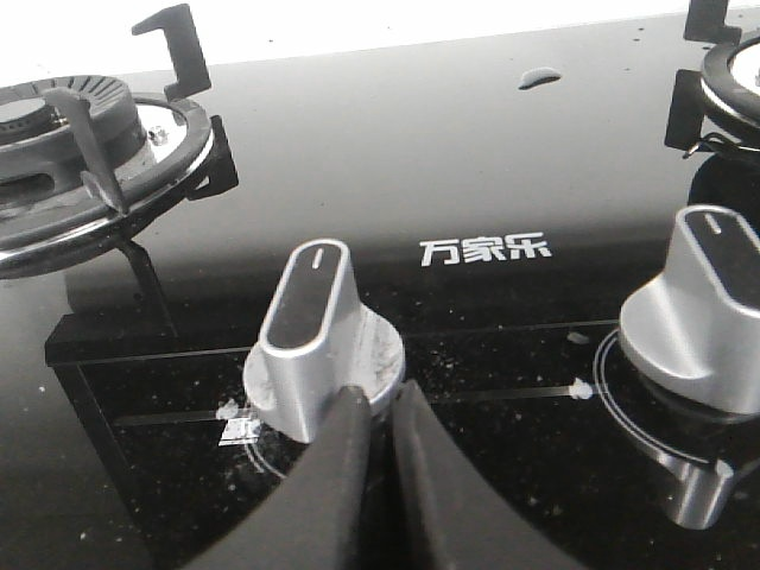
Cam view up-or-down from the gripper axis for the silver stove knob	up
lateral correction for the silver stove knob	left
